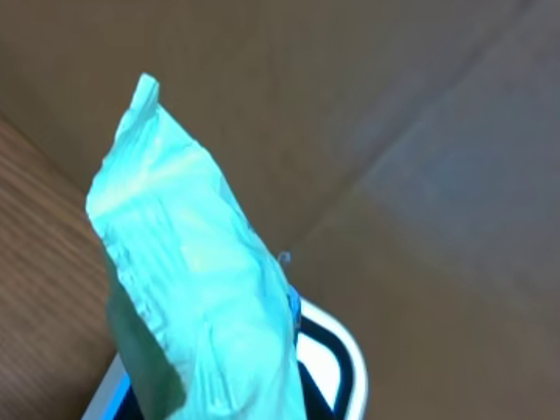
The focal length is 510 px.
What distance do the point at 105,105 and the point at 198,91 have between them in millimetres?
63

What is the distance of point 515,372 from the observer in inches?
8.69

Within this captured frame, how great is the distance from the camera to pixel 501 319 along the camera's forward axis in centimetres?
21.4

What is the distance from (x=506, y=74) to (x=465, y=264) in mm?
77

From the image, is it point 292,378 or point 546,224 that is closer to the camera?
point 292,378

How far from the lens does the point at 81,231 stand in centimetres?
26.2

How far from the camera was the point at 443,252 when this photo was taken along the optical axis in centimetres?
21.4

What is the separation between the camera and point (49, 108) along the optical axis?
28.7cm

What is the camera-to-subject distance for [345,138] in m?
0.213

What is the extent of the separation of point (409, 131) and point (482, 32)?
0.043m

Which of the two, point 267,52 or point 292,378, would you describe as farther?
point 267,52

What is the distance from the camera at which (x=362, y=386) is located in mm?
182

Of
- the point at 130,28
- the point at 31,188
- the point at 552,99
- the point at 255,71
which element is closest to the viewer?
the point at 552,99

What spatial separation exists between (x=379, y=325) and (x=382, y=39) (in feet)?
0.423

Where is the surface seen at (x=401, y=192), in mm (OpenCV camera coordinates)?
(50, -7, 212)

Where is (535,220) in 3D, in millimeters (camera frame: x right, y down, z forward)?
(94, 4, 193)

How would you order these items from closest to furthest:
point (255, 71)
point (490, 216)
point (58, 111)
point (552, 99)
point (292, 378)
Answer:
point (292, 378) < point (552, 99) < point (490, 216) < point (255, 71) < point (58, 111)

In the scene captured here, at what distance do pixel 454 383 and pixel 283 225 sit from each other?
10.6 cm

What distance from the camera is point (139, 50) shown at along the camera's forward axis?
243 millimetres

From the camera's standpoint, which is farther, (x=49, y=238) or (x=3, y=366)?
(x=49, y=238)

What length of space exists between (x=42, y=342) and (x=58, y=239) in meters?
0.057

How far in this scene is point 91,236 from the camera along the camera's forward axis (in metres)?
0.264

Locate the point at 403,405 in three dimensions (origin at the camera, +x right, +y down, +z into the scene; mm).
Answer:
(60, 96, 254)
